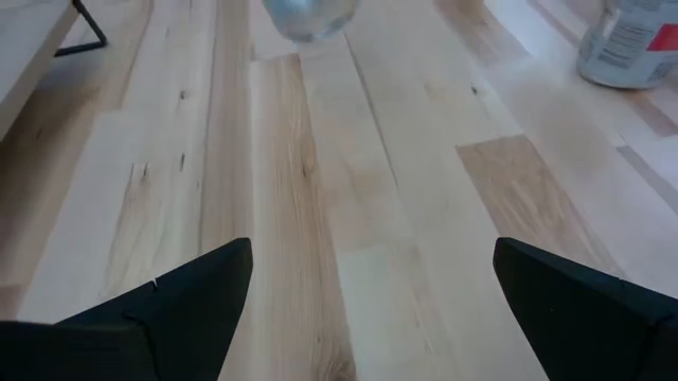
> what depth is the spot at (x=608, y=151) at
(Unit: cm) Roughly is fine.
20
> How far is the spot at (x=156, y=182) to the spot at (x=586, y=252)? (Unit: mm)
254
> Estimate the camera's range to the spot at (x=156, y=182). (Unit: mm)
227
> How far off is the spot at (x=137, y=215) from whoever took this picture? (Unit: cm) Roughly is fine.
21
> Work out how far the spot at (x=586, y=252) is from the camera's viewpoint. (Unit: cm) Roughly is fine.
17
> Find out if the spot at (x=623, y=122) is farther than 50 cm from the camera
No.
